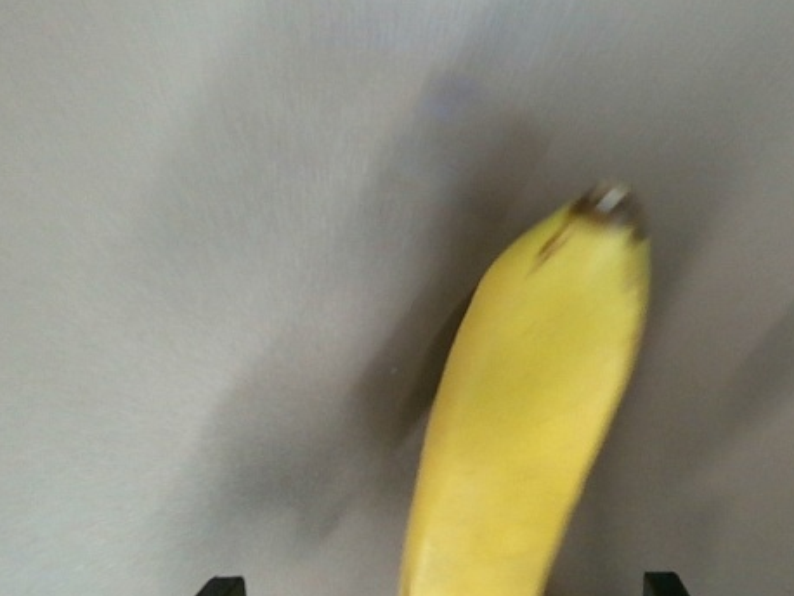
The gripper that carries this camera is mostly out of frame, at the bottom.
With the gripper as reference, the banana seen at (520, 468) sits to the right.
